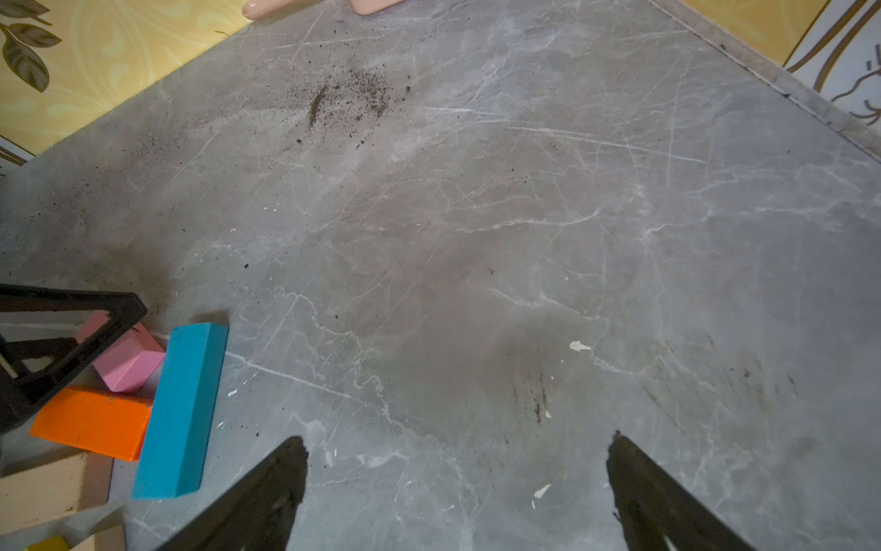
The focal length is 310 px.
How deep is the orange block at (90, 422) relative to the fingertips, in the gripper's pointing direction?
71 mm.

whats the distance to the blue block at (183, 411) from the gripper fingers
182 mm.

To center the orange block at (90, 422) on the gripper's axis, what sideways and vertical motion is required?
Left: 227 mm / down: 74 mm.

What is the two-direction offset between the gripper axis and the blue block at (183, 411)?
Left: 159 mm / down: 59 mm.

